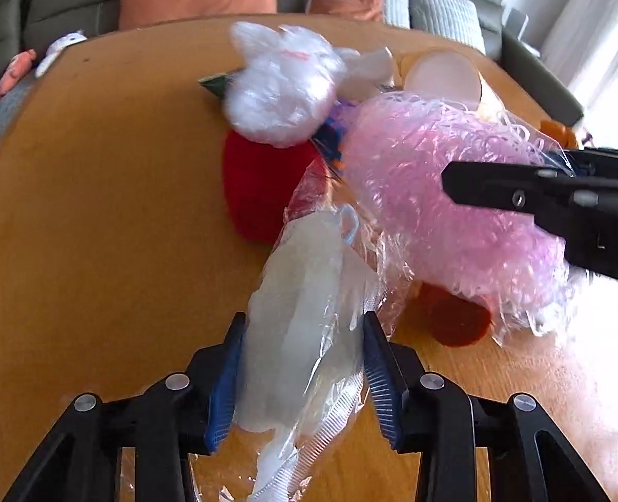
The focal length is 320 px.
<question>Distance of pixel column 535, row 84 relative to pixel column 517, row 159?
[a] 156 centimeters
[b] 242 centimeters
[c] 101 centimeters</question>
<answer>[a]</answer>
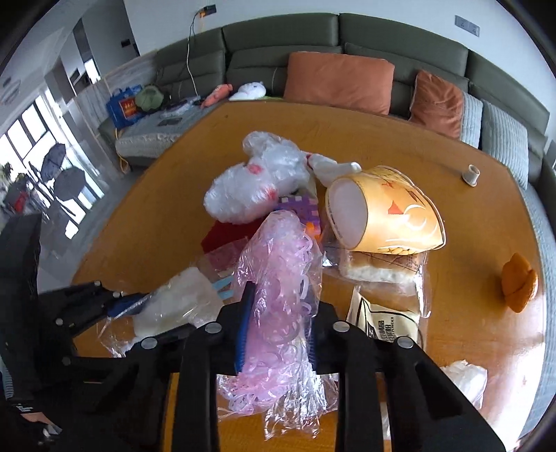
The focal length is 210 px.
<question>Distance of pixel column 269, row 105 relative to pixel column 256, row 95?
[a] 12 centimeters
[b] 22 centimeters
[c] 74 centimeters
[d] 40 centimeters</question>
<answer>[c]</answer>
